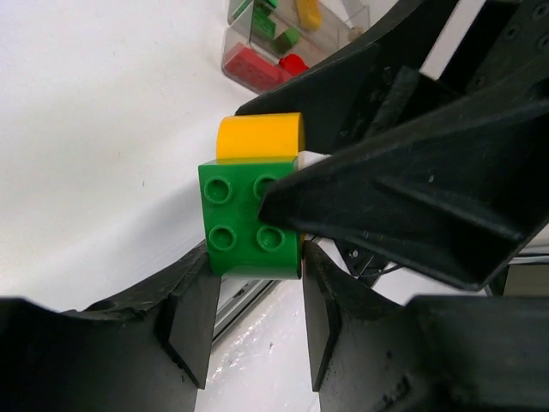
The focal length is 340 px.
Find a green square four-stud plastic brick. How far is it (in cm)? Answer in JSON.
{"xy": [244, 227], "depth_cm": 11.8}
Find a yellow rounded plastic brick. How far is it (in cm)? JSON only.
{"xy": [259, 136], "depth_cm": 12.0}
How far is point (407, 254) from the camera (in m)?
0.108
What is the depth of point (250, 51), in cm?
38.2
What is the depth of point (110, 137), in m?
0.311
